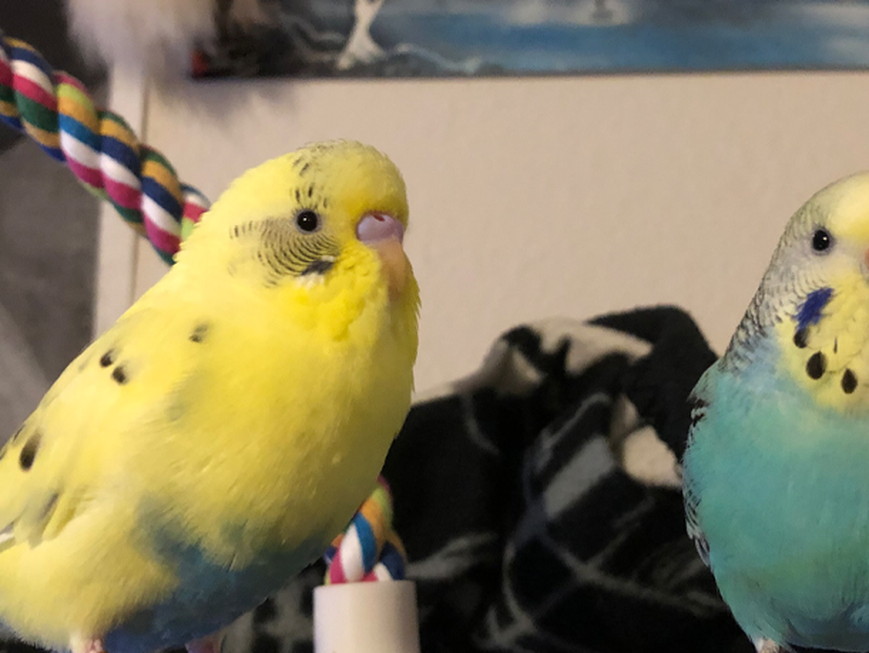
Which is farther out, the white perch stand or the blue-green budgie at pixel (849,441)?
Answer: It's the white perch stand.
